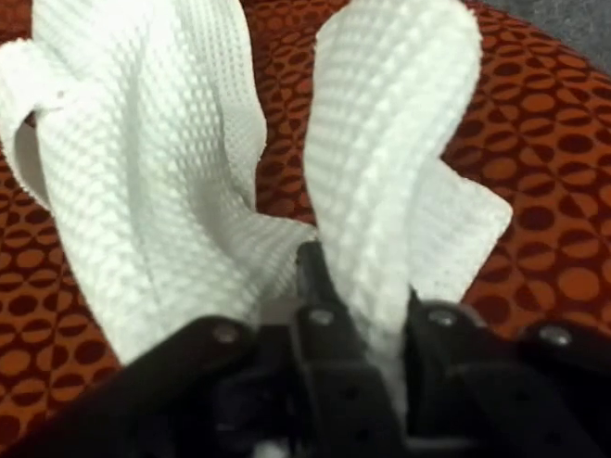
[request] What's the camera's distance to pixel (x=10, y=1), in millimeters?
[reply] 529 millimeters.
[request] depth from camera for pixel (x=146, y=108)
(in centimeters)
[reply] 17.3 centimeters.
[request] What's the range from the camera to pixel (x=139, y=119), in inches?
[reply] 6.8 inches.
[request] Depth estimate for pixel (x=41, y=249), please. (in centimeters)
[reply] 30.8 centimeters.
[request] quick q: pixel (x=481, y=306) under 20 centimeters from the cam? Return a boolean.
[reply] False
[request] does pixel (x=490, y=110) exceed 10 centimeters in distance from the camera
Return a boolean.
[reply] True
